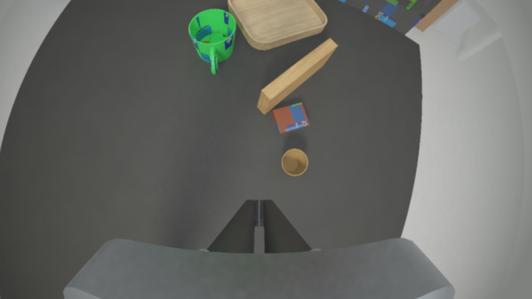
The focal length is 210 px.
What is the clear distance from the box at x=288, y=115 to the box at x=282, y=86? Roughly 0.5 cm
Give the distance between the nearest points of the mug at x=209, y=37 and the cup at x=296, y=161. Roughly 18.8 cm
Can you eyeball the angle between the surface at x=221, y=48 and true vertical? Roughly 4 deg
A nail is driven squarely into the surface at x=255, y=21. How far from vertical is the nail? Roughly 0 deg
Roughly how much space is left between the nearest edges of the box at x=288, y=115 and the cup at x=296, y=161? Roughly 3.7 cm
